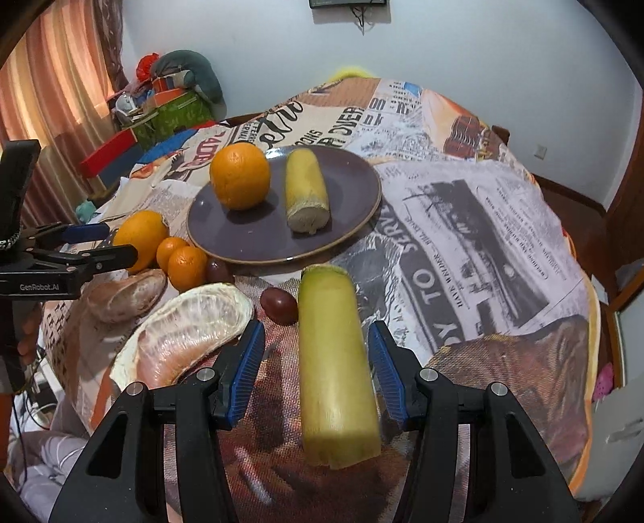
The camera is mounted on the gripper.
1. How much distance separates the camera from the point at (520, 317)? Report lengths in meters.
That's 0.146m.
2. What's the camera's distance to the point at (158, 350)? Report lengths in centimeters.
Looks like 13.1cm.
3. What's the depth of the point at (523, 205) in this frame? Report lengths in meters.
That's 0.219m.
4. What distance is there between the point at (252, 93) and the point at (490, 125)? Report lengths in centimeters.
Around 150.3cm, point to point.
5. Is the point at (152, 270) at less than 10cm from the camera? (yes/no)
no
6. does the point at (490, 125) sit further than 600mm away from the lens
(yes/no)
yes
